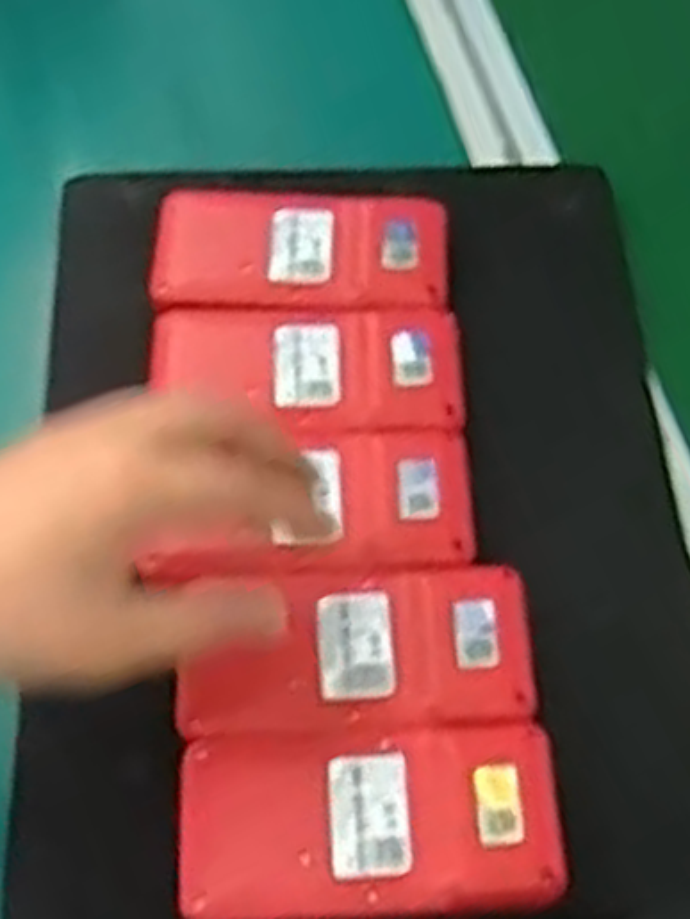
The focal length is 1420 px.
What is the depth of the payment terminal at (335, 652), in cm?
49.6
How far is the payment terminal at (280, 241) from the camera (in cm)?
60.2
